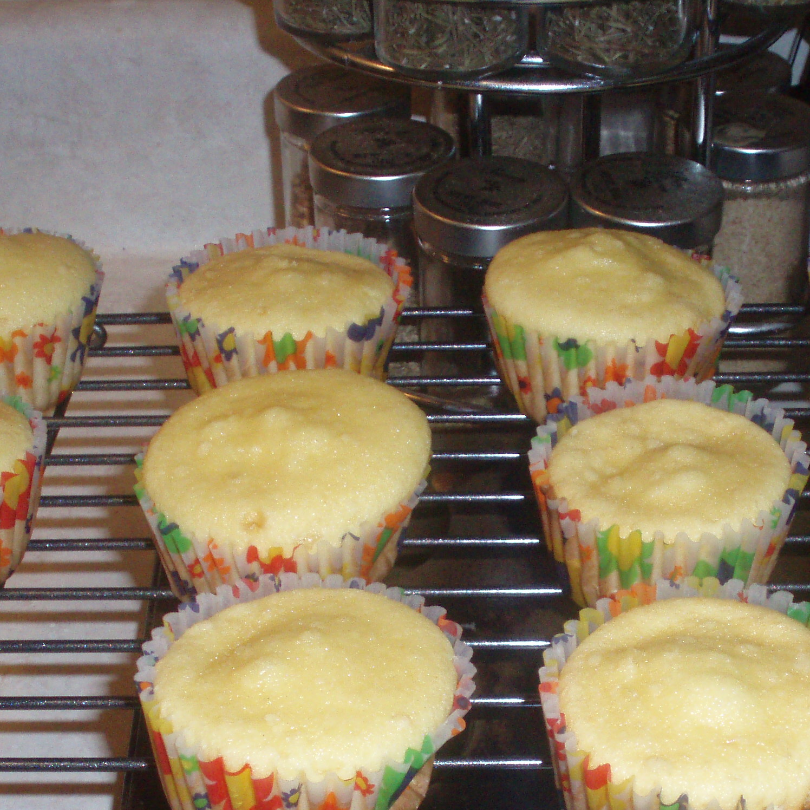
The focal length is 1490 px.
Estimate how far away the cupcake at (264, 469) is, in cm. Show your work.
Edge pixels: (134, 484), (425, 484)
Real span ≈ 7.1 cm
Apparent span = 425 - 134 = 291 px
Distance = focal length * real span / apparent span = 1490 * 7.1 / 291 = 36.4 cm
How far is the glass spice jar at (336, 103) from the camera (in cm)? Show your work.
Edge pixels: (313, 65), (312, 223)
Real span ≈ 5.0 cm
Apparent span = sqrt((313 - 312)^2 + (223 - 65)^2) = 158 px
Distance = focal length * real span / apparent span = 1490 * 5.0 / 158 = 47.2 cm
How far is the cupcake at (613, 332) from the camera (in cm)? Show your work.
Edge pixels: (482, 303), (741, 303)
Real span ≈ 7.0 cm
Apparent span = 741 - 482 = 259 px
Distance = focal length * real span / apparent span = 1490 * 7.0 / 259 = 40.3 cm
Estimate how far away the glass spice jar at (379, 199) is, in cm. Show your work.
Edge pixels: (394, 117), (352, 232)
Real span ≈ 3.7 cm
Apparent span = sqrt((394 - 352)^2 + (232 - 117)^2) = 122 px
Distance = focal length * real span / apparent span = 1490 * 3.7 / 122 = 45.2 cm
